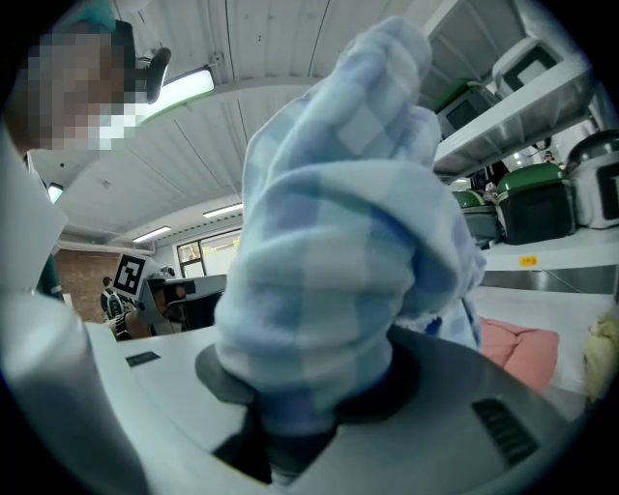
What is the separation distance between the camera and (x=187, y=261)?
3.882 metres

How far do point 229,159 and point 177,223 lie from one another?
2826mm

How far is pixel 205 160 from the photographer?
5.542 ft

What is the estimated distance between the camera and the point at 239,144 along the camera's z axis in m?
1.684

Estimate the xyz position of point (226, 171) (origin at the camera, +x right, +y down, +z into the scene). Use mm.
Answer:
(-1406, -1223, 2131)

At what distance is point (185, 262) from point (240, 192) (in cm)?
340.0

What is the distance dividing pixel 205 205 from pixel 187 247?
252.3 cm

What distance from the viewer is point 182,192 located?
210.2cm

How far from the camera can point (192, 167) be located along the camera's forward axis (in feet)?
5.603

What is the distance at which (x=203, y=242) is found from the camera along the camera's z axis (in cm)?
406.5

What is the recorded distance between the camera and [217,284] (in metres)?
0.208

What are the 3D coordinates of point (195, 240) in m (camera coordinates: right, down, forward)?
(-3.643, -0.102, 3.969)

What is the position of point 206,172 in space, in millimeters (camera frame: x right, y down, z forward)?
(-1675, -1154, 1936)

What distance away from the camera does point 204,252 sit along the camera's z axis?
4.047 meters

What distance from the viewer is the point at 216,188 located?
7.981 ft

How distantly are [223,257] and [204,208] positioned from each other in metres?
1.974
